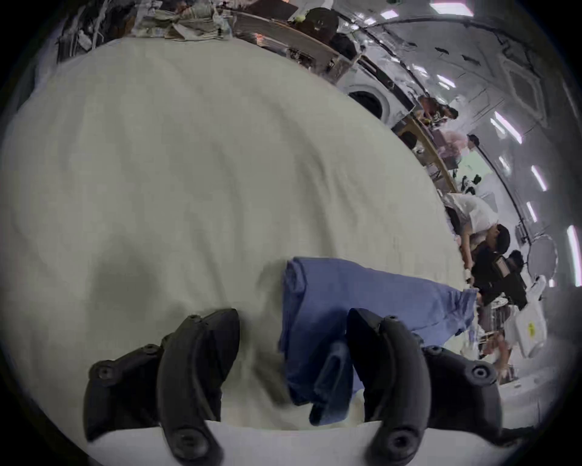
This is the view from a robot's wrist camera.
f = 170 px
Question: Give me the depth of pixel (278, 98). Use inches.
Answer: I'd estimate 8.2 in.

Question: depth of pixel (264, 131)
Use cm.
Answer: Its depth is about 15.8 cm.

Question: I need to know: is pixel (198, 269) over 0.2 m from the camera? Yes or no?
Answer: no

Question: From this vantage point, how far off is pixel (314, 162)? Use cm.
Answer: 17.8 cm or so.

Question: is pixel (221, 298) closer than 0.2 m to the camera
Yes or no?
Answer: yes

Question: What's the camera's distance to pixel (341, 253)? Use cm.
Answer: It's about 14.8 cm away.

